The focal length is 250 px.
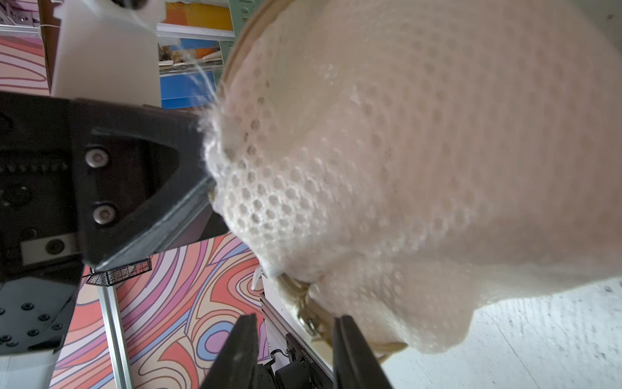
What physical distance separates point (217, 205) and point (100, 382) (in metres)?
0.812

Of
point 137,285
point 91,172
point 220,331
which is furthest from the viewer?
point 220,331

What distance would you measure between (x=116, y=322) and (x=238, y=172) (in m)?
0.750

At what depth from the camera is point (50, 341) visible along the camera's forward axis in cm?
19.3

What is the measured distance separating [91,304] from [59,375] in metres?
0.152

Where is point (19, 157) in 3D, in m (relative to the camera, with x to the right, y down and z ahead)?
(-0.118, -0.014, 0.097)

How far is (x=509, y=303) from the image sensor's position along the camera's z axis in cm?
18.5

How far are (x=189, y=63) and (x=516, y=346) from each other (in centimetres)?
49.5

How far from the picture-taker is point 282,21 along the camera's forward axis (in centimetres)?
7.3

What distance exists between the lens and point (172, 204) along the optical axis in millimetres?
84

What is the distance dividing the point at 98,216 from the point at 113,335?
702 millimetres

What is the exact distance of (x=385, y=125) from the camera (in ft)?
0.202

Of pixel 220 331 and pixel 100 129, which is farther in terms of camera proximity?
pixel 220 331

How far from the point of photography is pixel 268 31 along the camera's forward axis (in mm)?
71

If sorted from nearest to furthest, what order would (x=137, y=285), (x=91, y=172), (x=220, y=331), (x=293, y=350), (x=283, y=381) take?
1. (x=91, y=172)
2. (x=283, y=381)
3. (x=293, y=350)
4. (x=137, y=285)
5. (x=220, y=331)

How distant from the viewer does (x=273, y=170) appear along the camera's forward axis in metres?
0.069

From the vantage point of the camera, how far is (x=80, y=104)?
102 millimetres

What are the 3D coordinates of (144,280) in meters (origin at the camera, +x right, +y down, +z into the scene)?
(-0.429, 0.205, 0.643)

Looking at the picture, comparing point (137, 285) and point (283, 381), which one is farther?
point (137, 285)

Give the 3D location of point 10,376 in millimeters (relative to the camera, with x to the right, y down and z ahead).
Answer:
(-231, 130, 189)

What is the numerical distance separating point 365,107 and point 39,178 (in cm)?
13.5

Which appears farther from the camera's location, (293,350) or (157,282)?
(157,282)

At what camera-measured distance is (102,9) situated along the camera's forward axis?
0.114 meters
